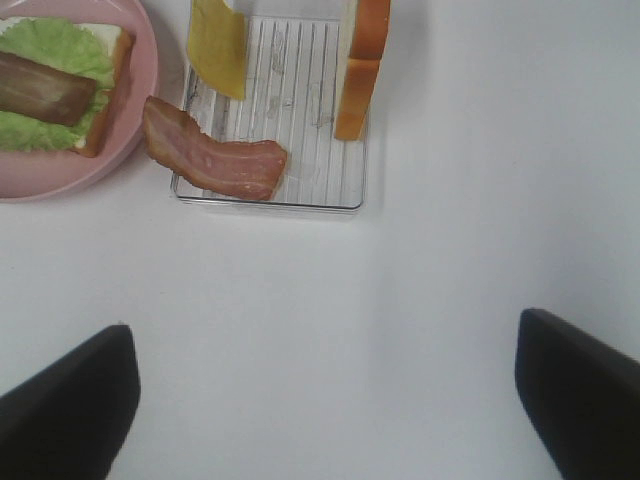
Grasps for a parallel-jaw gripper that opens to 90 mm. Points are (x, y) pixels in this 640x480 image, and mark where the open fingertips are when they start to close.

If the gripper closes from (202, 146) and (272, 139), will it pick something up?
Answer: No

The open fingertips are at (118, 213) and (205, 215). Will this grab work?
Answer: No

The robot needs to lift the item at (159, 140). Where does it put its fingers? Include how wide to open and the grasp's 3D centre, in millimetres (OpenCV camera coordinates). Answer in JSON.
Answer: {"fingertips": [[161, 192], [174, 91]], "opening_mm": 73, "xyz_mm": [-103, -55, 340]}

